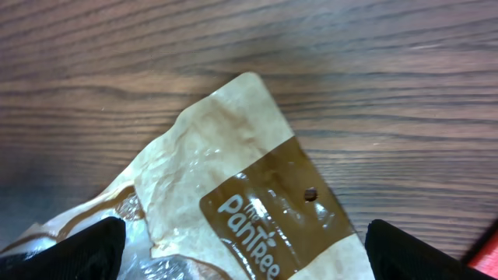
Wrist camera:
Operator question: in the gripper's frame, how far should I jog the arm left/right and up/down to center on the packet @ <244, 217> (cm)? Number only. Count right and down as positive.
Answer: -0.1, 3.4
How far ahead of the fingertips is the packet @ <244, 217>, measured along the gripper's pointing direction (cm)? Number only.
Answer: 4.6
